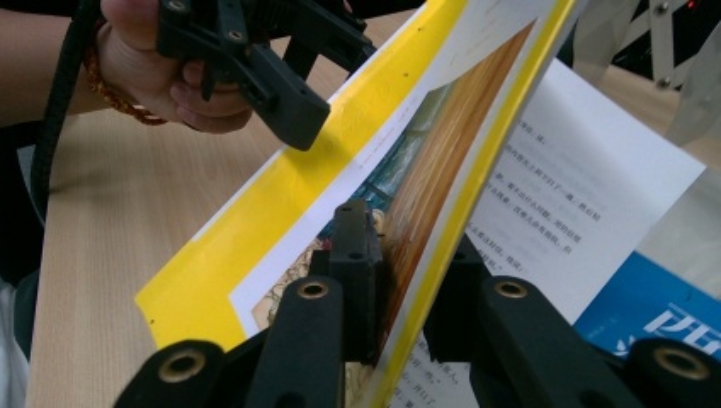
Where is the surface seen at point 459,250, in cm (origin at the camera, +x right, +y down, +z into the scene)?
(2.2, 1.0, 8.1)

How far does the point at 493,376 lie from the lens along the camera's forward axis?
6.8 centimetres

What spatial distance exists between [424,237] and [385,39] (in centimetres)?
50.6

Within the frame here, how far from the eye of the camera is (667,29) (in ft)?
1.00

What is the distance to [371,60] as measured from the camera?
18.2 centimetres

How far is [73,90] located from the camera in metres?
0.24

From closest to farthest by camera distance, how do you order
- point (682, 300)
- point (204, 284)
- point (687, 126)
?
point (204, 284)
point (682, 300)
point (687, 126)

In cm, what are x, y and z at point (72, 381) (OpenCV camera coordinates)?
(-15.5, 9.6, 19.8)

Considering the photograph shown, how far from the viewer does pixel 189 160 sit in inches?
13.20

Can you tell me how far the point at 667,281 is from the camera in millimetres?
193

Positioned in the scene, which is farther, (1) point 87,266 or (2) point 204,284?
(1) point 87,266

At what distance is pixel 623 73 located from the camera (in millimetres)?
438

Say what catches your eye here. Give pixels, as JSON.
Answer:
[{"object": "printed page", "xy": [570, 179]}]

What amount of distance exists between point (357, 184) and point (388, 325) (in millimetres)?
81

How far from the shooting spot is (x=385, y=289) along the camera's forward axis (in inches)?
3.29

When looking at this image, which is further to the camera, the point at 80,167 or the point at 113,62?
the point at 80,167

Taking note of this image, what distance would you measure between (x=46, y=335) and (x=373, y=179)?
22.2 cm

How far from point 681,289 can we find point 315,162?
196 mm
